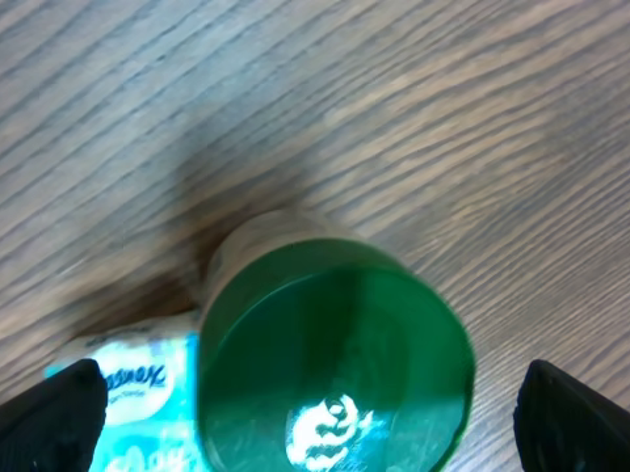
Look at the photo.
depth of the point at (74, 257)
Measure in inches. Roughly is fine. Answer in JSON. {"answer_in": 6}
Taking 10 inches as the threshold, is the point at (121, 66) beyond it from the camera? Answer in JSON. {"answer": false}
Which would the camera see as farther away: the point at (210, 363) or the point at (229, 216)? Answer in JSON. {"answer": "point at (229, 216)"}
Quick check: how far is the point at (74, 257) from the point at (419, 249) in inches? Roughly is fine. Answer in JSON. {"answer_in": 5}
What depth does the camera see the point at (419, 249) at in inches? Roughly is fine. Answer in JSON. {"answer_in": 7}
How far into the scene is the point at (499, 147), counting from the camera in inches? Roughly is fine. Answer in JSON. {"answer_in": 7}
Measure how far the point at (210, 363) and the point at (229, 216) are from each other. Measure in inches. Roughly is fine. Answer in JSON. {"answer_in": 3}
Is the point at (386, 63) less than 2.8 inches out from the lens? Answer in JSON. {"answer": false}
